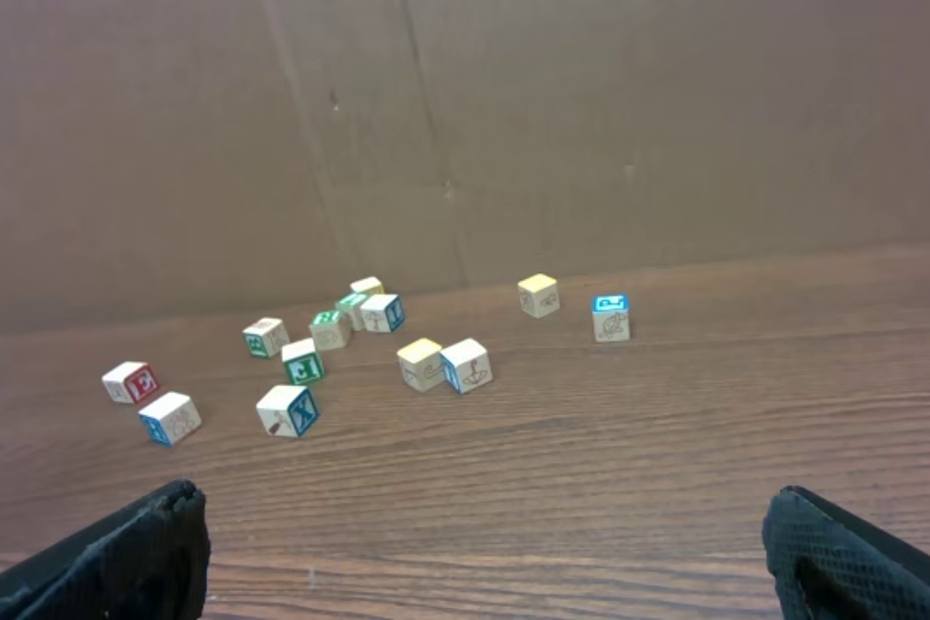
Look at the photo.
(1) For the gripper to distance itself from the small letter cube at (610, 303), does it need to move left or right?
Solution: left
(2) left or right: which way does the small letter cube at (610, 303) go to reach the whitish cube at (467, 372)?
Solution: left
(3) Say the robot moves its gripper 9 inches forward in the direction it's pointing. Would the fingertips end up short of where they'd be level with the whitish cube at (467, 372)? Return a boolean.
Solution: true
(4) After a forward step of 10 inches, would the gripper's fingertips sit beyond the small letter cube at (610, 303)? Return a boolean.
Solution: false
